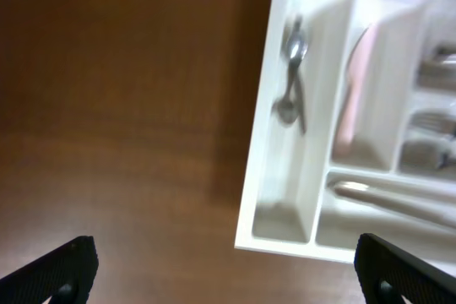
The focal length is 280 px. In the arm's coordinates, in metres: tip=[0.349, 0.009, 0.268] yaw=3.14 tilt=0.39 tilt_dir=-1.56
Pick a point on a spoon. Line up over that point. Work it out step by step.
Spoon: pixel (295, 47)
Spot straight below the gripper: (228, 165)
Gap right in the image ≈ 0.084 m
Gap up in the image ≈ 0.152 m
Image right, in the arm's axes = (cos(yaw), sin(yaw)) = (cos(3.14), sin(3.14)) = (-1.000, 0.002)
Image up, in the arm's axes = (-sin(yaw), cos(yaw)) = (-0.002, -1.000)
Move = gap right · image right + gap up · image up = 0.084 · (-1.000, 0.002) + 0.152 · (-0.002, -1.000) = (-0.084, -0.152) m
New position = tip + move = (0.349, 0.009) + (-0.084, -0.152) = (0.265, -0.143) m
Length of the move = √((-0.084)² + (-0.152)²) = 0.174 m
Already lined up (within 0.02 m)? 0.174 ≥ 0.02, so no
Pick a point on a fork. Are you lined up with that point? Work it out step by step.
Fork: pixel (443, 123)
Spot straight below the gripper: (228, 165)
Gap right in the image ≈ 0.277 m
Gap up in the image ≈ 0.058 m
Image right, in the arm's axes = (cos(yaw), sin(yaw)) = (cos(3.14), sin(3.14)) = (-1.000, 0.002)
Image up, in the arm's axes = (-sin(yaw), cos(yaw)) = (-0.002, -1.000)
Move = gap right · image right + gap up · image up = 0.277 · (-1.000, 0.002) + 0.058 · (-0.002, -1.000) = (-0.277, -0.057) m
New position = tip + move = (0.349, 0.009) + (-0.277, -0.057) = (0.072, -0.048) m
Length of the move = √((-0.277)² + (-0.057)²) = 0.283 m
Lined up (within 0.02 m)? 0.283 ≥ 0.02, so no
